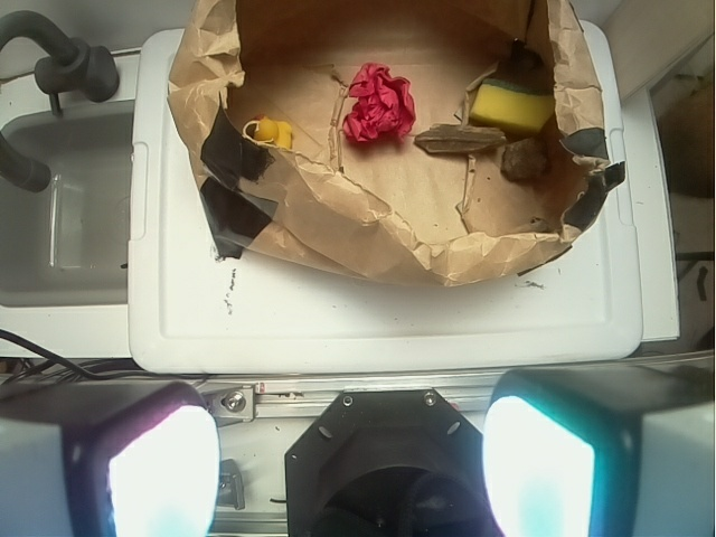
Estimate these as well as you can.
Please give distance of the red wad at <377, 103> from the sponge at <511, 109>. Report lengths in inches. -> About 3.9 in, straight-line.
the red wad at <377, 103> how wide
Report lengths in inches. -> The red wad at <377, 103>: about 1.7 in.
